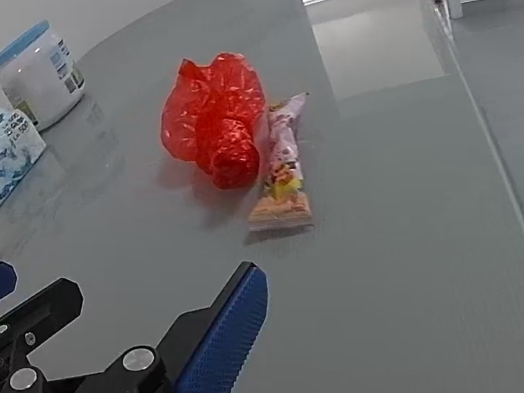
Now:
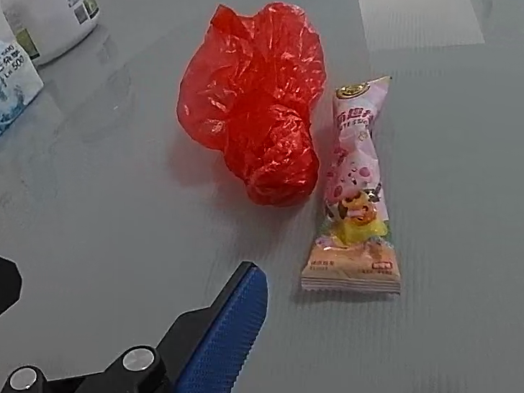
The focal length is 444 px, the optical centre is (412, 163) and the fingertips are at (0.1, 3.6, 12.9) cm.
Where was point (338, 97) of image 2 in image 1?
[270, 111]
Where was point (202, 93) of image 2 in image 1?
[177, 121]
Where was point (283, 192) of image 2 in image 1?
[234, 171]
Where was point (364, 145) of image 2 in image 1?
[286, 137]
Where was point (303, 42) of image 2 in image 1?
[245, 78]
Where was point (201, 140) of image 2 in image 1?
[179, 155]
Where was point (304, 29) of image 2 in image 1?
[244, 68]
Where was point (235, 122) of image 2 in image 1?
[202, 135]
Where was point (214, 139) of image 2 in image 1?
[188, 151]
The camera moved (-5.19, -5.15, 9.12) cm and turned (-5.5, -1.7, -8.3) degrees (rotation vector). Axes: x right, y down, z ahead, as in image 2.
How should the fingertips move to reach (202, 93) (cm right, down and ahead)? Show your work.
Match in image 1: (177, 121)
Lens distortion: too large to triangulate
Depth by eye ≈ 23.2 cm
Right of the camera ≈ -12.1 cm
Down from the camera ≈ -4.0 cm
From the fingertips = (right, down, depth) - fingertips = (-12.1, -4.0, 23.2) - (0.1, 3.6, 12.9) = (-12.2, -7.6, 10.3) cm
Would closing now pinch that exact spot? no
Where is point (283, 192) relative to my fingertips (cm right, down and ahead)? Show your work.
Match in image 1: (234, 171)
Lens distortion: small
With the camera's turn undone = (234, 171) rotated by (5.5, 1.7, 8.3) degrees = (252, 104)
Disparity in y = 104 - 192 = -88 px
Pixels from centre = 104 - 163 = -59 px
Depth = (focal length × move down - pixels from centre × move ahead) / disparity = (444 × (-5.15) - (-59) × 9.12) / (-88) = (-2286.6 - (-538.08)) / (-88) = -1748.52 / (-88) = 19.9 cm
Right of the camera ≈ -6.0 cm
Down from the camera ≈ 1.3 cm
From the fingertips = (right, down, depth) - fingertips = (-6.0, 1.3, 19.9) - (0.1, 3.6, 12.9) = (-6.1, -2.3, 7.0) cm
Would closing now pinch that exact spot? no
